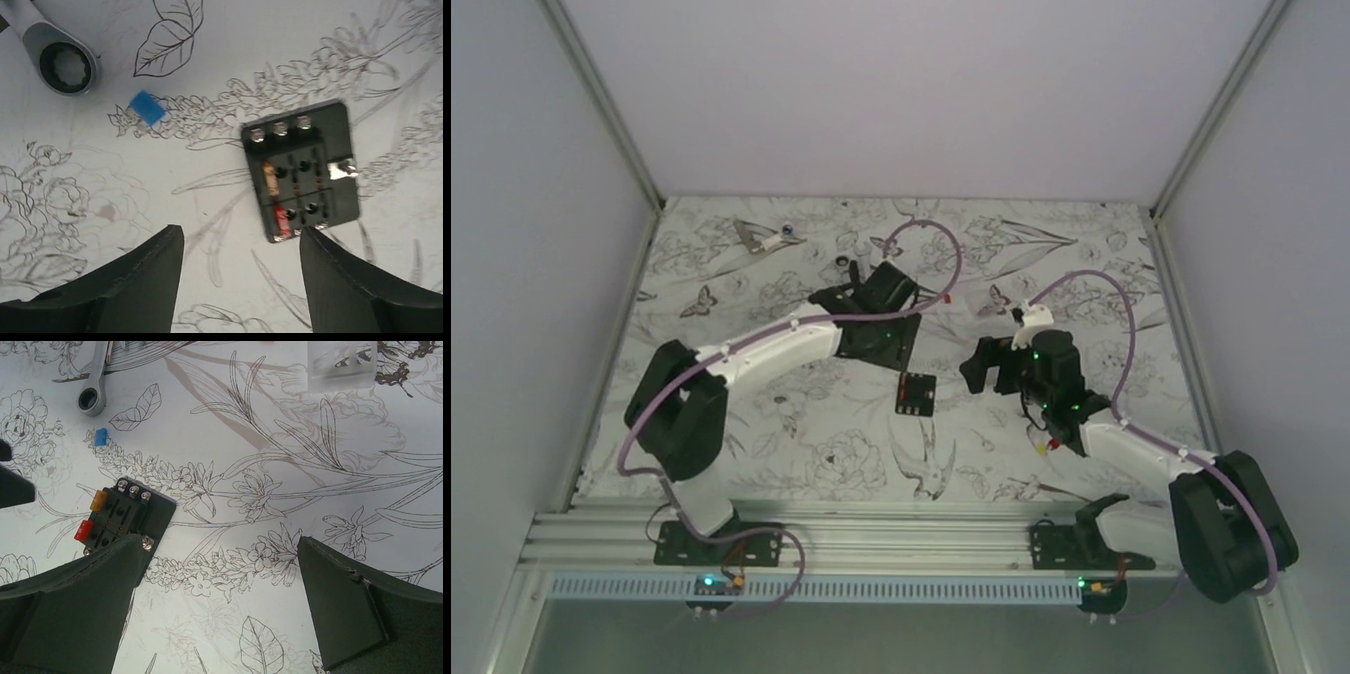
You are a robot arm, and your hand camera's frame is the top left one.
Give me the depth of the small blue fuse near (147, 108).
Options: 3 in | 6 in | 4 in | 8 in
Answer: 8 in
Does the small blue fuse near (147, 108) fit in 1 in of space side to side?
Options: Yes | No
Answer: Yes
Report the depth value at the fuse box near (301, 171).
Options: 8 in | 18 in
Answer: 8 in
